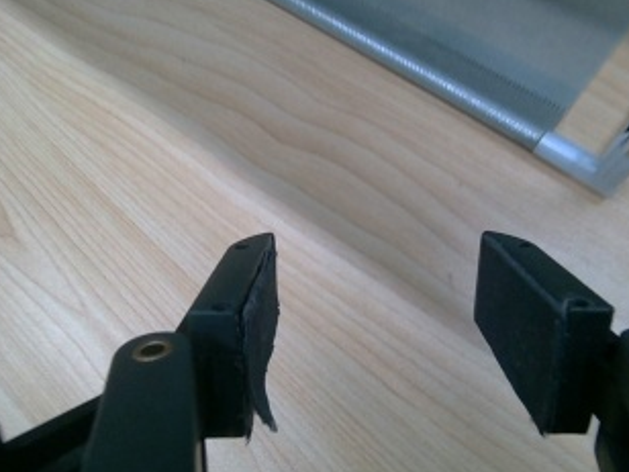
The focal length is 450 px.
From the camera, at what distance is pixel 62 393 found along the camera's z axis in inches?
6.68

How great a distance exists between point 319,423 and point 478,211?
0.340 ft

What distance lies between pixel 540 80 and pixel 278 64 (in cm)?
12.4

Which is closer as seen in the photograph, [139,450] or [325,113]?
[139,450]

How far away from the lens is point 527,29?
210mm

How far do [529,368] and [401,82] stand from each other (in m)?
0.16

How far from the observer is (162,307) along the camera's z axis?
0.584 feet

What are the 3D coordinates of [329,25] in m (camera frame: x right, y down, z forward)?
(0.008, -0.105, 0.220)

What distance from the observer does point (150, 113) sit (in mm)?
215

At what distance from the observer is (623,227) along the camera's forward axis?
0.17m

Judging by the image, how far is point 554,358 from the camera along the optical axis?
2.79 inches

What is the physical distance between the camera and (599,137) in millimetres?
185

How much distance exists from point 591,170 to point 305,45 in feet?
0.47

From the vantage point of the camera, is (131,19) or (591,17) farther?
(131,19)

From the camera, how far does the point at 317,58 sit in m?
0.22

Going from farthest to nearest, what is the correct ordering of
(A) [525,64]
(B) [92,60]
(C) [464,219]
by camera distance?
1. (B) [92,60]
2. (A) [525,64]
3. (C) [464,219]

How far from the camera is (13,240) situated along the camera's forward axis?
197mm

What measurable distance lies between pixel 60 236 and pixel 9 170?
0.151 feet

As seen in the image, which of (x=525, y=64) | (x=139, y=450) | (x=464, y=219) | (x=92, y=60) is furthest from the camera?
(x=92, y=60)

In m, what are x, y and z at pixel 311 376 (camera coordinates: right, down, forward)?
(-0.001, 0.052, 0.163)

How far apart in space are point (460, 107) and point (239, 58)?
0.361 feet

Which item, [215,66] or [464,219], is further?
[215,66]

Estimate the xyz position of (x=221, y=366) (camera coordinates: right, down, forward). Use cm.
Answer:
(-1.5, 2.1, 7.3)
